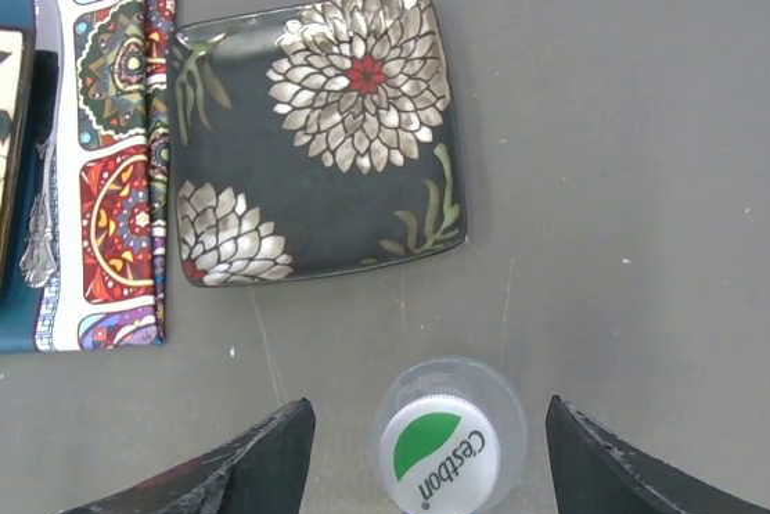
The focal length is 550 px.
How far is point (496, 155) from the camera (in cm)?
38.1
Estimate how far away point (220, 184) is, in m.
0.376
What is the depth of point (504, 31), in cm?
39.1
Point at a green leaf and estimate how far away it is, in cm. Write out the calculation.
Position in the image: (425, 435)
Edges: (393, 460), (452, 414)
Apparent size = √((452 - 393)² + (460 - 414)²) = 75 px
True size ≈ 1.9 cm
Depth = focal length · true size / apparent size = 550 · 1.9 / 75 = 13.9 cm
